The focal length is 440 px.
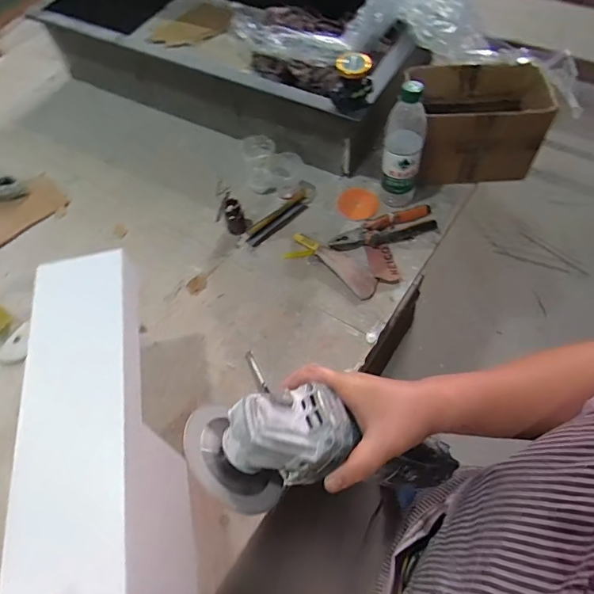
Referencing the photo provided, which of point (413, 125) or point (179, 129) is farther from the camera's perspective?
point (179, 129)

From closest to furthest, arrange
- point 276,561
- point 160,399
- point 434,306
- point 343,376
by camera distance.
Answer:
point 343,376 → point 160,399 → point 276,561 → point 434,306

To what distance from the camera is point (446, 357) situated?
151.6 centimetres

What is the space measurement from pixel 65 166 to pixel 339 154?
59.0 centimetres

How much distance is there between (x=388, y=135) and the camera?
2.503 ft

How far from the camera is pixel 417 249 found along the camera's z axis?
79.6cm

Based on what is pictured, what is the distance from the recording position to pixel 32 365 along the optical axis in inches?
17.22

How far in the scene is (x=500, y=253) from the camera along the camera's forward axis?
1.693 m

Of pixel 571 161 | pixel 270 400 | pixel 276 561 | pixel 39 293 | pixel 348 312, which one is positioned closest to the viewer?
pixel 270 400

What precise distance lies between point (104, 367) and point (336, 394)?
237 mm

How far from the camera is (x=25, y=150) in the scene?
948 millimetres

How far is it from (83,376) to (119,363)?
0.035m

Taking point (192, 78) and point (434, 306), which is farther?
point (434, 306)

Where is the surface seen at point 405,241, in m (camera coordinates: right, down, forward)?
(0.195, -0.099, 0.799)

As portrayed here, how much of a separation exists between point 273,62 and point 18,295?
2.366 feet

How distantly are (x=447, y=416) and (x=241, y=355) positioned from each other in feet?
1.246

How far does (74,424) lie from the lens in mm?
420

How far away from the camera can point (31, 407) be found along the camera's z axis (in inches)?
16.52

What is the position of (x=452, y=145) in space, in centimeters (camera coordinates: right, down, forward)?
(27.8, -27.1, 79.4)

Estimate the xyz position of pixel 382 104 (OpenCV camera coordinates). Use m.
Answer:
(0.158, -0.355, 0.819)

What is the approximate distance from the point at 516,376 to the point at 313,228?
0.487 metres

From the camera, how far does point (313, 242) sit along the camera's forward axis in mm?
798

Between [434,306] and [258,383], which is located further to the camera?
[434,306]
